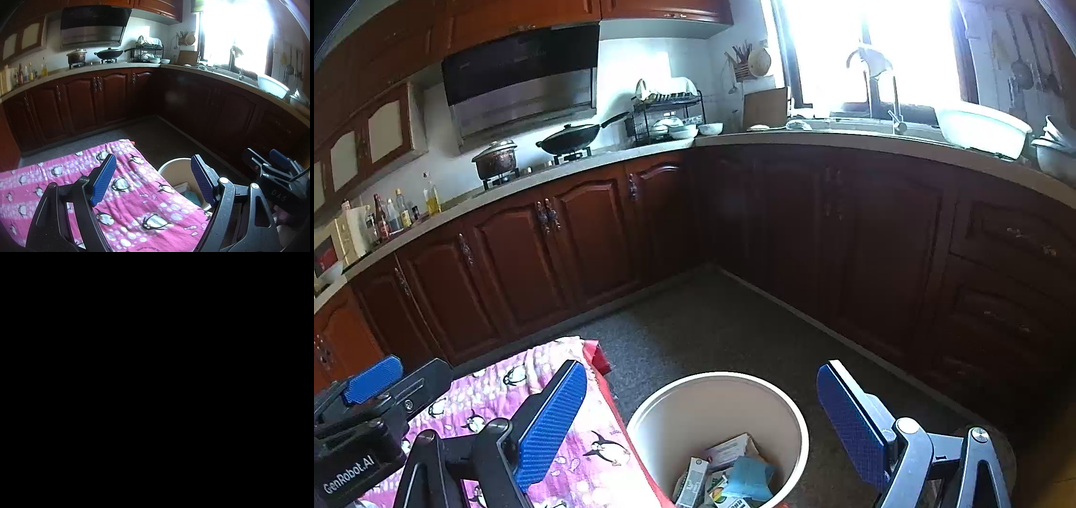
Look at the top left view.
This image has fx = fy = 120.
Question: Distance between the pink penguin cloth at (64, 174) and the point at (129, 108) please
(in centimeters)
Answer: ~122.3 cm.

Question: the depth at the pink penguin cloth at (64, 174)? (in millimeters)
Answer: ~290 mm.

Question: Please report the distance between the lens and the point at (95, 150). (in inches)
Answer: ~16.0 in.

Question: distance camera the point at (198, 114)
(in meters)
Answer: ~1.153 m.

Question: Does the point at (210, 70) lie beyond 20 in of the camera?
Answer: Yes.

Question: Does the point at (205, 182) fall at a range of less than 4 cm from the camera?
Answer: No.

